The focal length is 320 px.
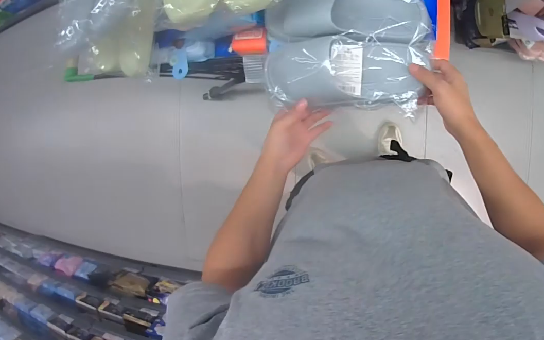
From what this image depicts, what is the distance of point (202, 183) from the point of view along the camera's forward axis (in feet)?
5.325

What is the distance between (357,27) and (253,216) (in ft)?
1.079

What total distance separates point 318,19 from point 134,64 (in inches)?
13.80

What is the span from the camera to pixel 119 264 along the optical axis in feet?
5.714

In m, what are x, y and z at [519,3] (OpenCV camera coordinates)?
(0.760, -0.558, 0.685)

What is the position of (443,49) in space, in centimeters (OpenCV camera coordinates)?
(32.8, -24.3, 53.1)

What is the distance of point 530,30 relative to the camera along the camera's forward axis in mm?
719

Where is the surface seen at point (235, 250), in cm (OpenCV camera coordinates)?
(-5.5, 11.4, 44.9)

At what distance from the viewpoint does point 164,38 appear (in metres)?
0.616

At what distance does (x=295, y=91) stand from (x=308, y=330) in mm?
355

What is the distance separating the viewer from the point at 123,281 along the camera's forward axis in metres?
1.507

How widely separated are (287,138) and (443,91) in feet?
0.812

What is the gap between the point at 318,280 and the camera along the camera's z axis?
245mm

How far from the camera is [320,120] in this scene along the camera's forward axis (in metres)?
0.546

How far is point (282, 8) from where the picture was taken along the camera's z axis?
47.2 cm

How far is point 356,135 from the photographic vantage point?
1.376 meters
